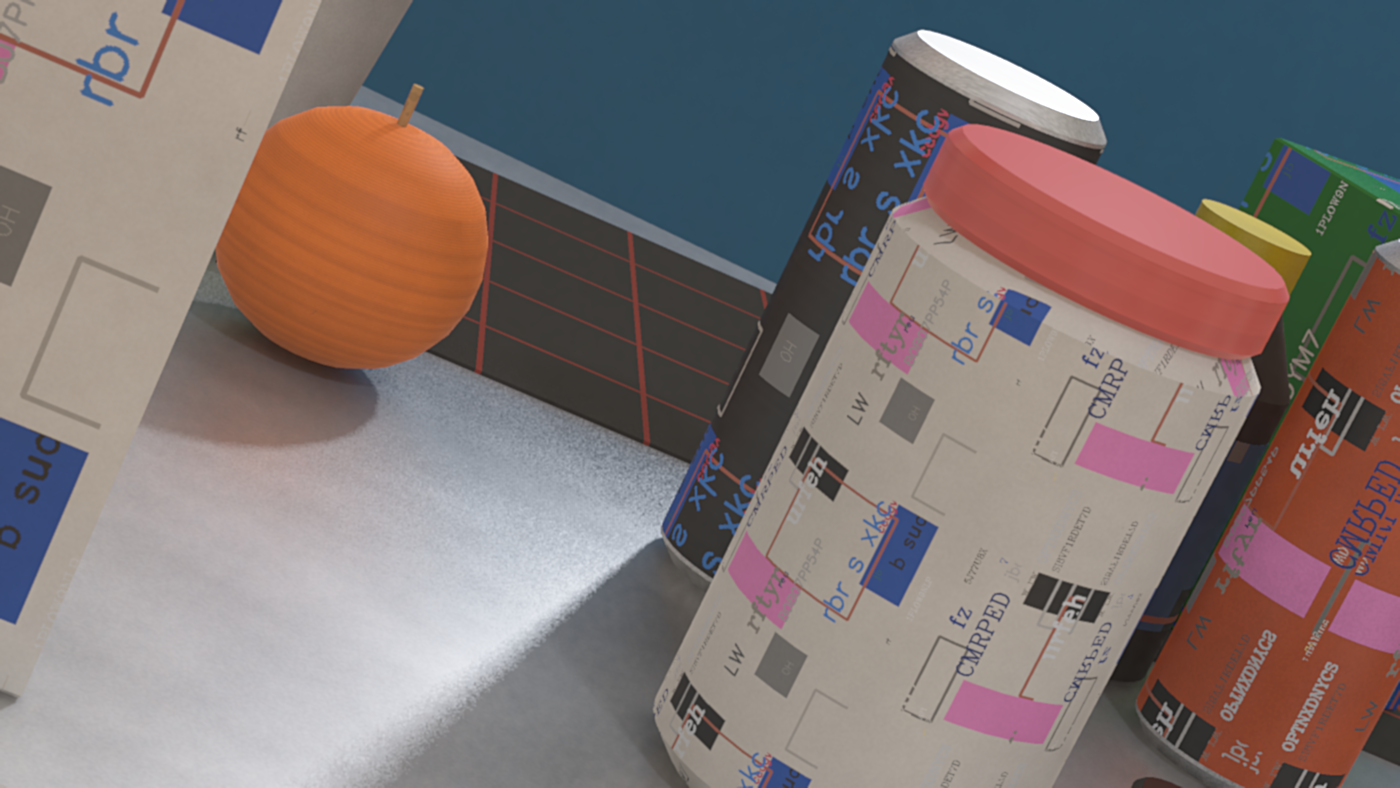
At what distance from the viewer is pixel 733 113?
4.723 feet

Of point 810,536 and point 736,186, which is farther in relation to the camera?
point 736,186

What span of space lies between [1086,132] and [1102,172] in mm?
77

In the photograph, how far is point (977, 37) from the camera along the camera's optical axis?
1.420 metres

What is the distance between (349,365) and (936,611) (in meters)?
0.216

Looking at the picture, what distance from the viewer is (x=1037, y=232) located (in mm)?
593

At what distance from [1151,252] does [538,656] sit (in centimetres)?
15.8

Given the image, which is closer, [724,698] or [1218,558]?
[724,698]

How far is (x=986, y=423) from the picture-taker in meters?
0.596

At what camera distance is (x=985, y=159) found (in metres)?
0.604

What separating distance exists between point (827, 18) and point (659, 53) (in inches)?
2.96

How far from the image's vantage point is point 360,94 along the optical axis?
1.072 m

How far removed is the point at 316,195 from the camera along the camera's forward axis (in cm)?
75.1

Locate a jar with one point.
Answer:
(974,484)

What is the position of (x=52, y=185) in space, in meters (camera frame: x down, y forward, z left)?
(-0.033, 0.516, 0.102)

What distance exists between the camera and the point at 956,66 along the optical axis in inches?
28.33

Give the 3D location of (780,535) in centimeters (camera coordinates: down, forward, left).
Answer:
(2.7, 62.1, -1.5)

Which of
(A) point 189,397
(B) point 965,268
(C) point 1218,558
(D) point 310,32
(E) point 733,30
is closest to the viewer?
(B) point 965,268
